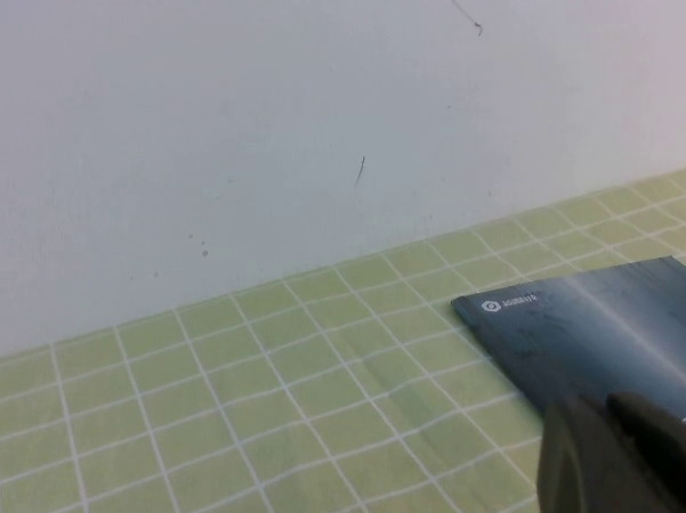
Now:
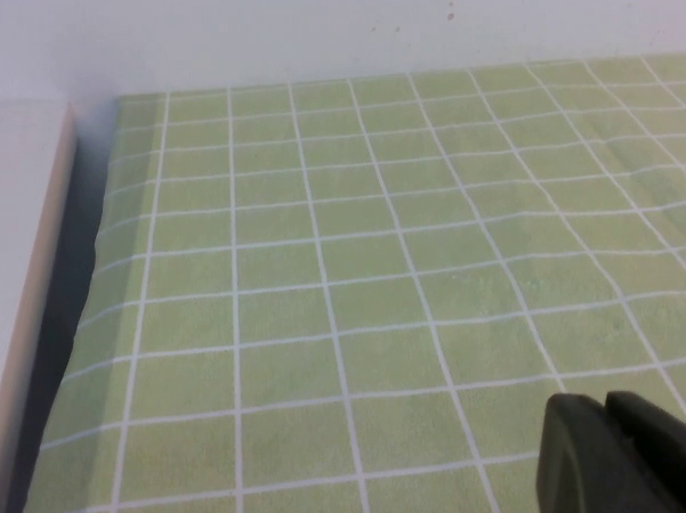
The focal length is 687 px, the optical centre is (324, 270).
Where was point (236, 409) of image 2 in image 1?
out of view
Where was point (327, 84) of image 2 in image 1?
[93, 337]
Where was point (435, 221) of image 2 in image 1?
[216, 496]
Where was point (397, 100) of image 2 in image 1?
[167, 345]
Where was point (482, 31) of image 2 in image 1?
[237, 261]
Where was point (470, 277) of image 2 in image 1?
out of view
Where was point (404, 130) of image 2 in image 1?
[177, 382]
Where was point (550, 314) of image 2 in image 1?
out of view
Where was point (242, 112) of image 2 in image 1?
[3, 391]
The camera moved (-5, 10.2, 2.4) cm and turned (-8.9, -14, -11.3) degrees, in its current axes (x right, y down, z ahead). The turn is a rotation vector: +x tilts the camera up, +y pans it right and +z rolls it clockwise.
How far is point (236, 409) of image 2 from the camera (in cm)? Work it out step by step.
Match in image 1: out of view, so can't triangulate
Estimated depth ~ 33.4 cm
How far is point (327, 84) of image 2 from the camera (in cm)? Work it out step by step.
Match in image 1: (93, 337)
Lens distortion: small
Corrected for the turn = (93, 337) rotated by (8.9, 14, 11.3) degrees = (270, 201)
Parallax in y = 201 - 84 = 117 px
Pixels from centre = 201 - 270 = -69 px
Depth = (focal length * move down - pixels from centre * move ahead) / parallax = (687 * 10.2 - (-69) * 2.4) / 117 = (7007.4 - (-165.6)) / 117 = 7173 / 117 = 61.3 cm
